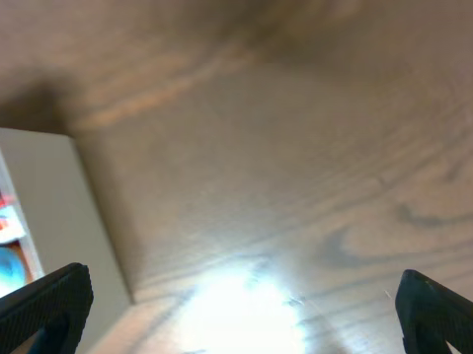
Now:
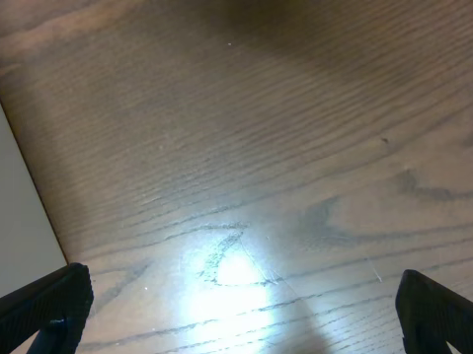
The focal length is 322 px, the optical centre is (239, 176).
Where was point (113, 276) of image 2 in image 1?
[164, 301]
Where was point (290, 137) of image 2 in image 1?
[305, 180]
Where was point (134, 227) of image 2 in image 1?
[182, 258]
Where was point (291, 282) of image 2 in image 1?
[313, 301]
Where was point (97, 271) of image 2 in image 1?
[151, 297]
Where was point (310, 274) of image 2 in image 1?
[329, 293]
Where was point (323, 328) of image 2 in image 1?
[343, 342]
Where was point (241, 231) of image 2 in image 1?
[269, 258]
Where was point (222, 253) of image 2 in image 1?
[255, 278]
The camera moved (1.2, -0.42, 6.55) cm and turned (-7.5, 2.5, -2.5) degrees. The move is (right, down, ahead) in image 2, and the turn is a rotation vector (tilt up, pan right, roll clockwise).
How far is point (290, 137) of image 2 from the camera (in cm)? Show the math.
Match in image 1: (305, 180)
Lens distortion: small
Without the rotation = (305, 180) rotated by (7.5, -2.5, 2.5) degrees = (292, 140)
Parallax in y = 140 − 137 = 3 px, too small to triangulate
Depth ≈ 23.9 cm
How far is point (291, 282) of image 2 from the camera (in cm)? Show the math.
Match in image 1: (313, 301)
Lens distortion: small
Without the rotation = (313, 301) rotated by (7.5, -2.5, 2.5) degrees = (291, 256)
Parallax in y = 256 − 282 = -26 px
Pixels from centre = 256 − 176 = 80 px
Depth = (focal length × move down − pixels from centre × move ahead) ÷ parallax = (322 × (-0.42) − 80 × 6.55) ÷ (-26) = (-135.24 − 524) ÷ (-26) = -659.24 ÷ (-26) = 25.4 cm
